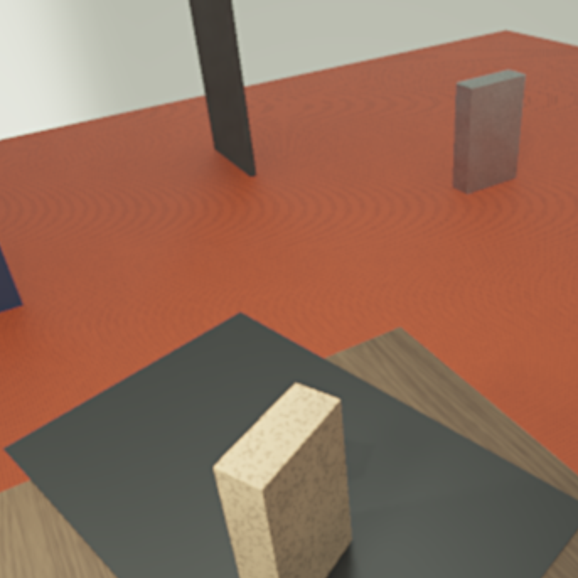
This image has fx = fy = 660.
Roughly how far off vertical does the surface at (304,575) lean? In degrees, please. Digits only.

0

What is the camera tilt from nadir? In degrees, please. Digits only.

58

